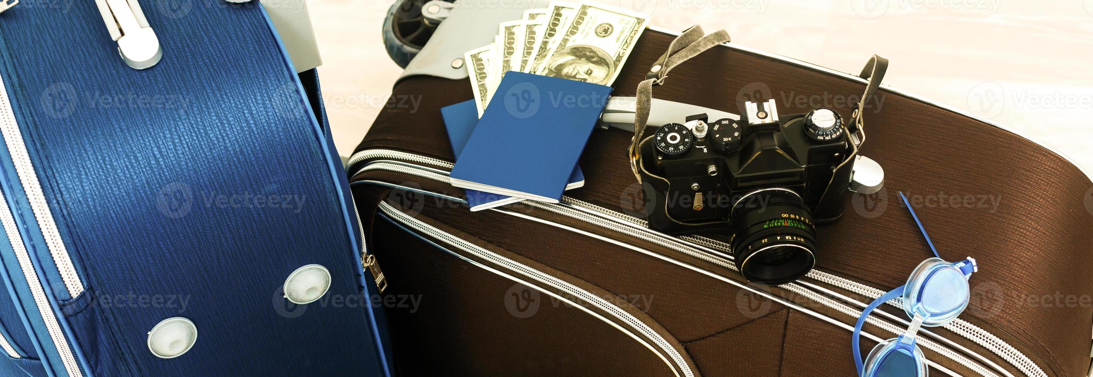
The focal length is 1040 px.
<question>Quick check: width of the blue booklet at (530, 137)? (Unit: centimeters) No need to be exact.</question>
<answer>9</answer>
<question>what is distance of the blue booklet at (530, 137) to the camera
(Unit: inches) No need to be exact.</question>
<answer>30</answer>
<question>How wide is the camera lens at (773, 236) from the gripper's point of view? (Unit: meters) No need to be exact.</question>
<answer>0.06</answer>
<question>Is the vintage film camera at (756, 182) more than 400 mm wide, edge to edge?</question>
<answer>no</answer>
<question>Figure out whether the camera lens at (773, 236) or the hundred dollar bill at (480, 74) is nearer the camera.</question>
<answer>camera lens</answer>
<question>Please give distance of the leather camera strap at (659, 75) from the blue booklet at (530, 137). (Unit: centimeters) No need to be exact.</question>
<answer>11</answer>
